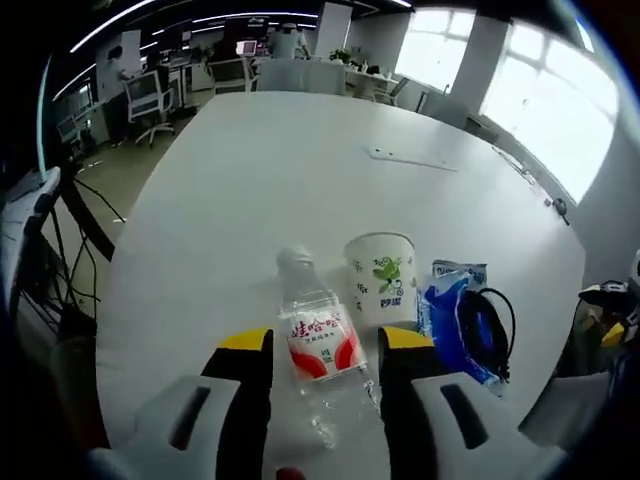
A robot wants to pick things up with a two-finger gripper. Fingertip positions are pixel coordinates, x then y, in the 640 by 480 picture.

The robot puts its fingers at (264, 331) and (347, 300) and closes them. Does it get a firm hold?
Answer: Yes

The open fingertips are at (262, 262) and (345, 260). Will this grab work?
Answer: No

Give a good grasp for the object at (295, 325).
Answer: [[269, 341], [347, 308]]

